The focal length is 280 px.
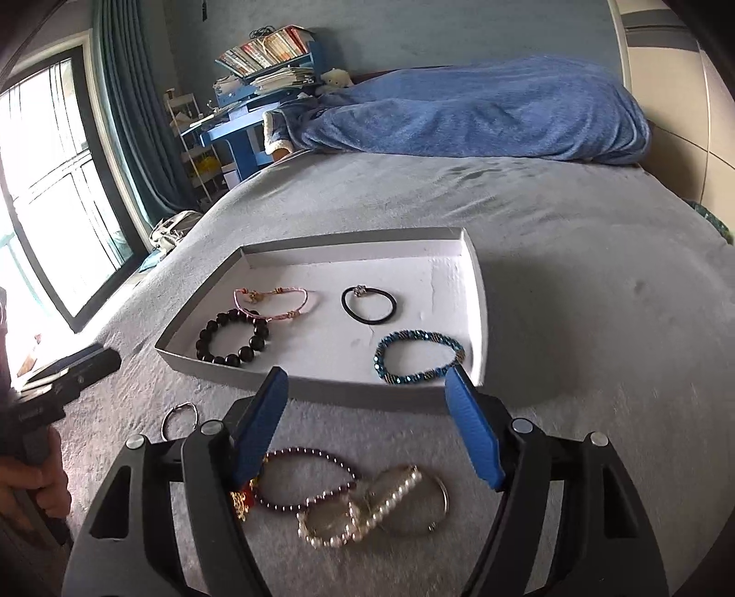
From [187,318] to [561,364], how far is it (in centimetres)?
36.1

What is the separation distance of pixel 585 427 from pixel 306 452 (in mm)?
189

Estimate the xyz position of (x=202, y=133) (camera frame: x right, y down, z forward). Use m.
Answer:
(-0.980, -1.013, 1.281)

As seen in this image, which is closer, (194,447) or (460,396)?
(194,447)

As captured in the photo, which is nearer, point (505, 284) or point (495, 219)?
point (505, 284)

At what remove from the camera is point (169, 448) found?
0.063 metres

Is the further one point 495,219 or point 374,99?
point 374,99

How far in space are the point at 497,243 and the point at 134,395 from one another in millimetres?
464

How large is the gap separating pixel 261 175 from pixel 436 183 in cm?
51.1

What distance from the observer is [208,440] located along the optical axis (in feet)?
0.205

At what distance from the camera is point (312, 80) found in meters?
1.165

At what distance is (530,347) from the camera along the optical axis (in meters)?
0.194

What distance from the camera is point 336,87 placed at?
125.9 centimetres

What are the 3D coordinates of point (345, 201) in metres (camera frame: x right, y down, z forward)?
(-0.036, -0.185, 0.505)

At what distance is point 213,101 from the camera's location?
147.8 cm

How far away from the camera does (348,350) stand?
22.9 centimetres

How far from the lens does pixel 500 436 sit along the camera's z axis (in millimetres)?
69

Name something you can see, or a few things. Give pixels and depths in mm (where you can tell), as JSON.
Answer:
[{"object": "tray", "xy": [348, 391], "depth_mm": 166}, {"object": "bangle", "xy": [179, 418]}, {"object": "pearl bracelet", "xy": [360, 514]}, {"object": "purple bead bracelet", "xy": [312, 478]}]
